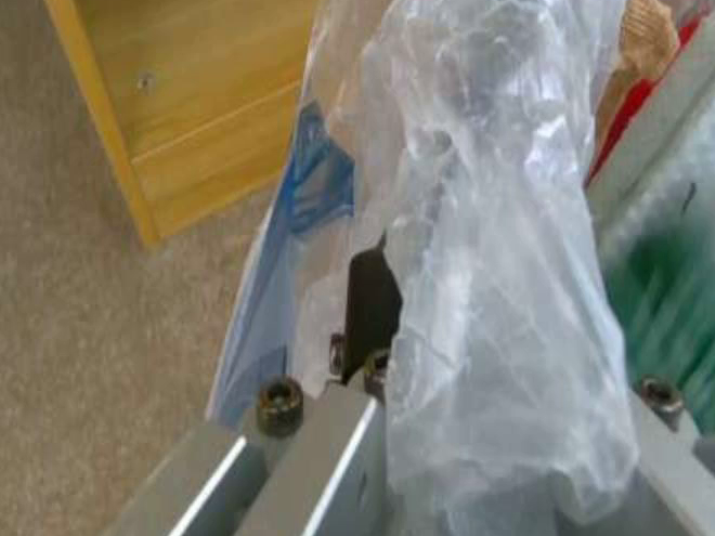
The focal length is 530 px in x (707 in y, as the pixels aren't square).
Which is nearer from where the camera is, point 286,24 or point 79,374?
point 79,374

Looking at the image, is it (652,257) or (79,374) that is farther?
(79,374)

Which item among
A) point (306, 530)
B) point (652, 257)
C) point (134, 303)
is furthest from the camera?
point (134, 303)

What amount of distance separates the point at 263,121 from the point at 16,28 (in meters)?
0.37

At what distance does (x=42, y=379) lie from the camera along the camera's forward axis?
0.47 metres

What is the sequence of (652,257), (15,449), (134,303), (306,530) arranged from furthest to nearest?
(134,303) → (15,449) → (652,257) → (306,530)

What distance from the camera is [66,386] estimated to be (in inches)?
18.36

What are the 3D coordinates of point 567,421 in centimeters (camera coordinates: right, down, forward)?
(3.2, 1.8, 8.1)

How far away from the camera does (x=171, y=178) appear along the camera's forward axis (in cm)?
49.3

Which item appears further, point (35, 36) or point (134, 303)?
point (35, 36)

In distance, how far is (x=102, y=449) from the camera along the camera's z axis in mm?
444

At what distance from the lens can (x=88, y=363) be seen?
47.5 centimetres

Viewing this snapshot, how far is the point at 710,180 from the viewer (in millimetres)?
117

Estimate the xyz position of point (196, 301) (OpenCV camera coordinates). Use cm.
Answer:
(-14.9, 2.3, 50.3)

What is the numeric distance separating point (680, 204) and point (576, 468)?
0.07 meters

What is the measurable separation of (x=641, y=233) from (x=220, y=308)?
0.42m

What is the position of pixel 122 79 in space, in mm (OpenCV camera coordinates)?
(-217, -132, 499)

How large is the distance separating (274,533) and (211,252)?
1.552 feet

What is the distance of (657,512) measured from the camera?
0.241 feet

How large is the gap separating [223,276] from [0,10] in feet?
1.38

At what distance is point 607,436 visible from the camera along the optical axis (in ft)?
0.26

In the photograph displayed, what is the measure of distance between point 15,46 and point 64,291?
284 millimetres

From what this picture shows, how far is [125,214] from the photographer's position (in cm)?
54.1
